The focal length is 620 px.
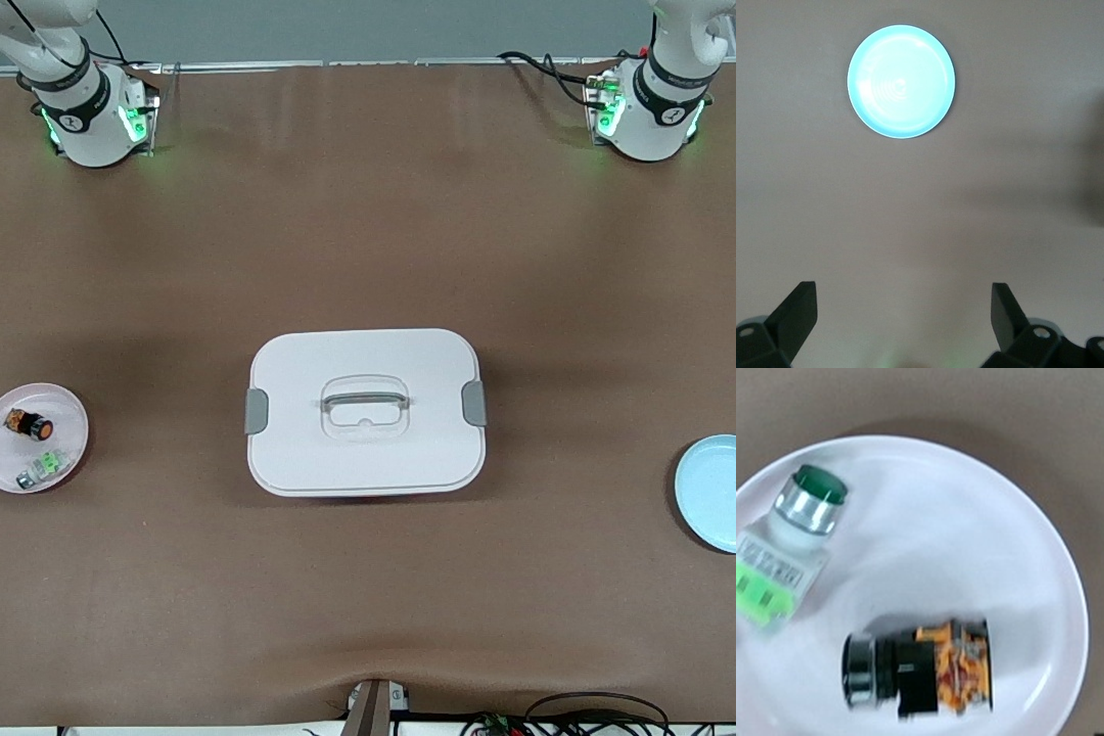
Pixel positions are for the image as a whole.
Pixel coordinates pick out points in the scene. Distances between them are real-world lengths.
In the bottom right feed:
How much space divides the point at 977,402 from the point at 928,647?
0.365 ft

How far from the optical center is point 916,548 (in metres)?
0.288

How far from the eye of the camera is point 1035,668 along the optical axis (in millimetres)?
297

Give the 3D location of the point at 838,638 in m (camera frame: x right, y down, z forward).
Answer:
(-0.040, 0.042, 0.307)

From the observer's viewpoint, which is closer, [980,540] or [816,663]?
[980,540]

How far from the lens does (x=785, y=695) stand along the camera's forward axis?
317mm

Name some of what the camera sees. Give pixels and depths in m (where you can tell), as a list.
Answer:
- small green-and-clear component (778, 560)
- orange switch (916, 670): 0.275 m
- small pale plate (965, 522): 0.280 m

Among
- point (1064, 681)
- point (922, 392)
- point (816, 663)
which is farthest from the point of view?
point (816, 663)

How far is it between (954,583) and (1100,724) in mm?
105

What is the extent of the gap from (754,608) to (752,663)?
0.049 meters

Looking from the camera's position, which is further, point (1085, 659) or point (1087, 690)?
point (1087, 690)

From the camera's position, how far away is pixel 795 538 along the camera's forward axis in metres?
0.264

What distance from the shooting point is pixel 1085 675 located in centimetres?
30.1

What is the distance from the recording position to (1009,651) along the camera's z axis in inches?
11.73

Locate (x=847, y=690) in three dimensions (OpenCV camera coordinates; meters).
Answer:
(-0.031, 0.061, 0.274)

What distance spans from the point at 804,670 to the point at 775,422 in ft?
0.403

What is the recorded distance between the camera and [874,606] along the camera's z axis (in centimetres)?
30.0

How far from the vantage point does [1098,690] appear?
30.3cm
